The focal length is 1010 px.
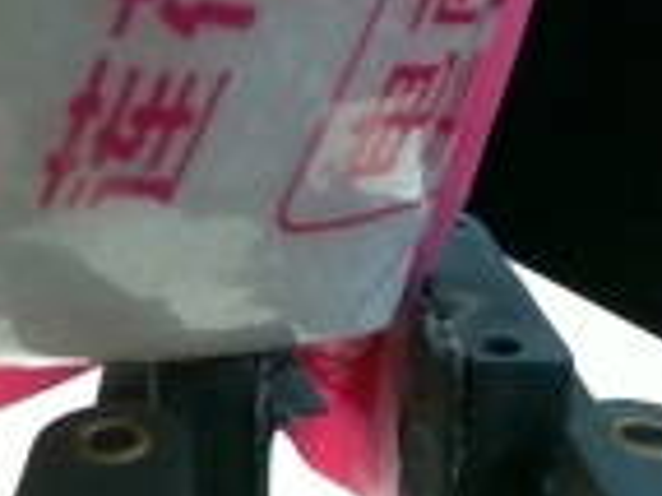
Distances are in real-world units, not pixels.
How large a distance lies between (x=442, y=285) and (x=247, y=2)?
38 millimetres

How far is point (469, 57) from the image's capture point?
6.9 cm

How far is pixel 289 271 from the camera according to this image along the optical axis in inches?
2.85

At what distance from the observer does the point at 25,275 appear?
0.205 ft

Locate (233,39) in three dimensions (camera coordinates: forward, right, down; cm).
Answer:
(5.7, -0.6, -1.2)

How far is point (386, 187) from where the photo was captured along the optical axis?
7.2cm

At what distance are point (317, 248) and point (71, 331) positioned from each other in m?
0.018

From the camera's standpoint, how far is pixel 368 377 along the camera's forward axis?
0.307ft

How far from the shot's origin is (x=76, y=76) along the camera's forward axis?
54mm

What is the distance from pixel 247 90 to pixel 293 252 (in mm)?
15

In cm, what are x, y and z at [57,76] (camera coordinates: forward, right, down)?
(5.3, -1.5, -0.9)

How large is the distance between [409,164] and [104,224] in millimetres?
22

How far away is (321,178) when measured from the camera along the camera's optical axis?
0.221ft

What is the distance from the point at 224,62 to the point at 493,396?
0.111 feet

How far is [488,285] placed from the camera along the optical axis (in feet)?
0.285

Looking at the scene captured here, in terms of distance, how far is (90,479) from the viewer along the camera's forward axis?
2.61 inches

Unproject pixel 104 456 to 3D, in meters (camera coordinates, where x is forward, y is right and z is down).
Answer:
(0.070, -0.016, 0.015)
